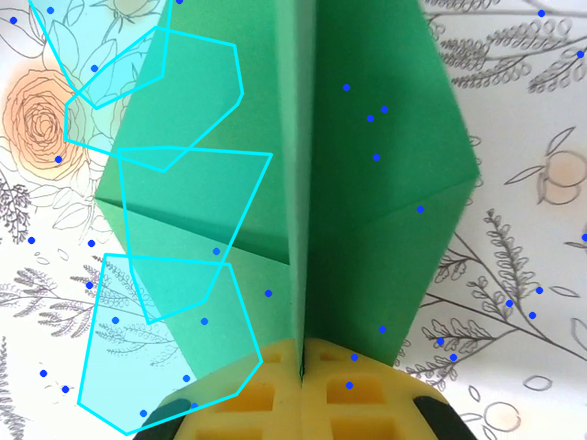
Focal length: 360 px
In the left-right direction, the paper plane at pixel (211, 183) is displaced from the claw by 2.2 centimeters to the left.
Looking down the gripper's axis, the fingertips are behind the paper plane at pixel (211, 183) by 1.3 centimeters.
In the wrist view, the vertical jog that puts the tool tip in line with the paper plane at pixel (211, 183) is 4.3 centimeters up.
